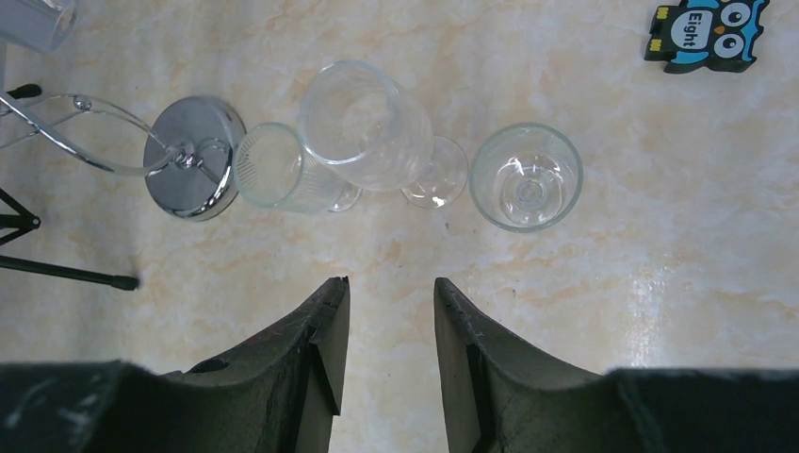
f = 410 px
1. From the camera's view, does the owl sticker located at x=704, y=32 add to the count of things on the gripper's right side?
Yes.
2. To push the tumbler located at x=288, y=172 away from the gripper, which side of it should your hand go on, right or left, as seen from the camera?
Right.
3. If the photo is rotated 180 degrees, on which side of the owl sticker located at x=704, y=32 does the tumbler located at x=288, y=172 appear, left or right?
Right.
4. Compared with the owl sticker located at x=704, y=32, does the tumbler located at x=288, y=172 have more room between it and the photo's top edge?
Yes.
